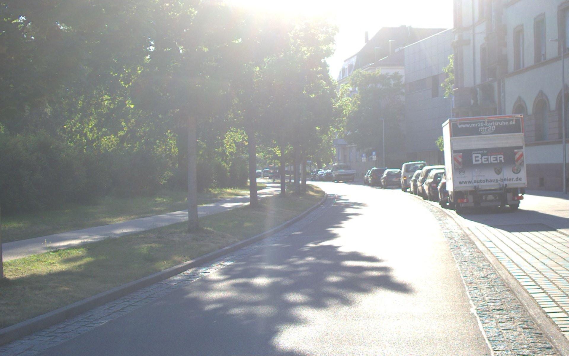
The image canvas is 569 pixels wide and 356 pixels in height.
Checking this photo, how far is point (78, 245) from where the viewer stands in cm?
1967

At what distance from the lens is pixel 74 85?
35.0ft

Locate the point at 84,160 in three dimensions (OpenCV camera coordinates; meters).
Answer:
(-6.24, -0.43, 32.00)

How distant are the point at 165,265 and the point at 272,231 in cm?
962

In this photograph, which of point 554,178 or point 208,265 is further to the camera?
point 554,178

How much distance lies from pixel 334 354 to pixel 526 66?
52158 mm

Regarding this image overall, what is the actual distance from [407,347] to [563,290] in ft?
14.4

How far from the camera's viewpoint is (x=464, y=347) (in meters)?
8.62

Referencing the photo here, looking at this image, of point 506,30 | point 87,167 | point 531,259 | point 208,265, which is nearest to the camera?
point 531,259

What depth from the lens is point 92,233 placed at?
23412mm

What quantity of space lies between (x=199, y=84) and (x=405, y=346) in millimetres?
13460

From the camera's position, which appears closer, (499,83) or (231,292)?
(231,292)

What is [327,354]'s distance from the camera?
325 inches

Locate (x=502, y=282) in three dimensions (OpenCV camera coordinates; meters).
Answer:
(2.95, 1.44, 13.61)

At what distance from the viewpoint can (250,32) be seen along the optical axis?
69.6 feet

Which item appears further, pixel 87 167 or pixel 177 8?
pixel 87 167

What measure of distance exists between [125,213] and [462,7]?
44.3m

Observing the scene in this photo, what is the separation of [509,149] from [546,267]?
1733 centimetres

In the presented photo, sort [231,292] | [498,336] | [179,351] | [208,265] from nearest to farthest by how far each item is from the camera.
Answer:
[179,351] < [498,336] < [231,292] < [208,265]

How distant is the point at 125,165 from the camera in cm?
4327

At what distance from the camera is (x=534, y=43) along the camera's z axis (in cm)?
5625

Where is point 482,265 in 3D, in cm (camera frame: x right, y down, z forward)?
(319, 143, 1618)

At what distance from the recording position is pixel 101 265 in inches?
621
